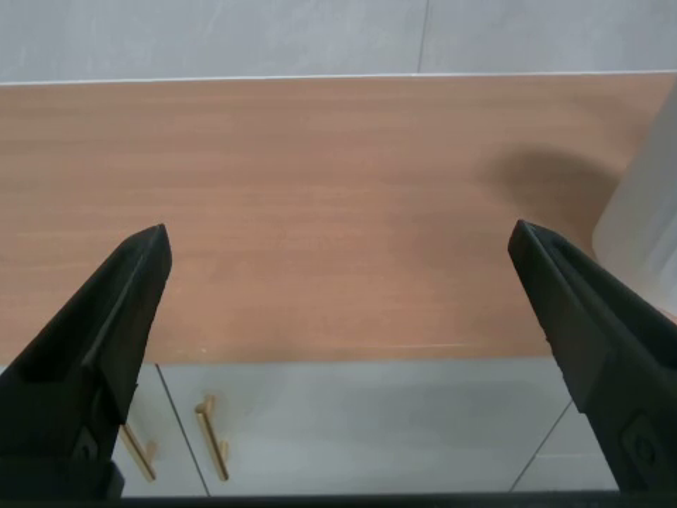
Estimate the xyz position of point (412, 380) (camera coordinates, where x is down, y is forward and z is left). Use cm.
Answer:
(11.7, 42.2, -6.8)

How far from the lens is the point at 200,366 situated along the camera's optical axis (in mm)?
371

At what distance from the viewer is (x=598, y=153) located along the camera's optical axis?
64.1 centimetres

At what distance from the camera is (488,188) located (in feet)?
1.863

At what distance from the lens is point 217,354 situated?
1.204 feet

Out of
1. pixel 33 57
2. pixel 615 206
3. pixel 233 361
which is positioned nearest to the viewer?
pixel 233 361

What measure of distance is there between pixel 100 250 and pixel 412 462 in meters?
0.445

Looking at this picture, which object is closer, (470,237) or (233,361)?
(233,361)

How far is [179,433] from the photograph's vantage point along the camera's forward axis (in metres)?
0.468

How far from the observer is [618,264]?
438mm

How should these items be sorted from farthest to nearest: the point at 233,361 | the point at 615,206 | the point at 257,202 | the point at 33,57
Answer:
the point at 33,57 > the point at 257,202 > the point at 615,206 > the point at 233,361

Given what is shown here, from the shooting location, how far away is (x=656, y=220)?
1.290 feet

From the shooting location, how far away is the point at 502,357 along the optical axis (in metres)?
0.381

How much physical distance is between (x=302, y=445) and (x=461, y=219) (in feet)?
1.019

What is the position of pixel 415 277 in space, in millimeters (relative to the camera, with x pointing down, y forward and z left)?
(23, 444, -74)

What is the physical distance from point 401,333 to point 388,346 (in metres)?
0.018

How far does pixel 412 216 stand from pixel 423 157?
0.454ft

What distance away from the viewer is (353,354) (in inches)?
14.82

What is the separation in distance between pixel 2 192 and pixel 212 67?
0.423 m

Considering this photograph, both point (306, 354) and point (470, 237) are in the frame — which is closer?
point (306, 354)

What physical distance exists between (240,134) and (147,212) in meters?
0.207

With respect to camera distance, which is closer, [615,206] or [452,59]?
[615,206]

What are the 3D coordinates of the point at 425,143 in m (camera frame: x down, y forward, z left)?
(-0.156, 0.651, -0.122)
